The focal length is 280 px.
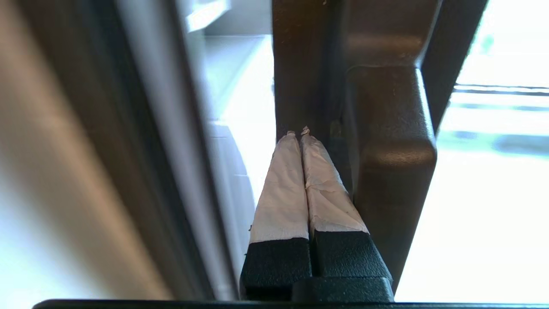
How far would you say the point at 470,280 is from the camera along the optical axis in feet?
3.626

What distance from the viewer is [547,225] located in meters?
1.229

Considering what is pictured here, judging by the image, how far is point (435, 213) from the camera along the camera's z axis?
4.387 ft
